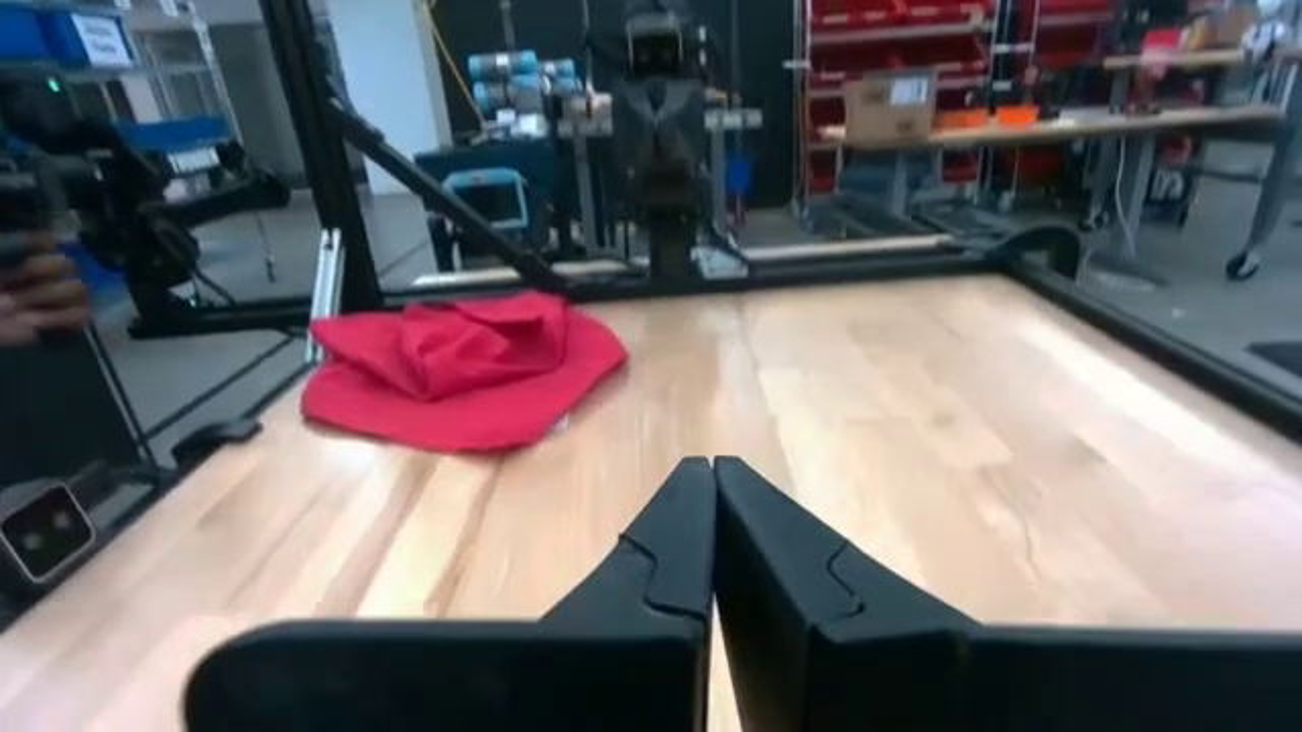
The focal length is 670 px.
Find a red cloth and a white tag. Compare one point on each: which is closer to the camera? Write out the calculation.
Red cloth: pixel (454, 377), depth ≈ 51.2 cm
White tag: pixel (910, 90), depth ≈ 236.5 cm
Compare the depths: 51.2 < 236.5
Closer: red cloth
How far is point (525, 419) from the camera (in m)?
0.48
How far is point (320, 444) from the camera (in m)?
0.49
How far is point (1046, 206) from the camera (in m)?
3.55
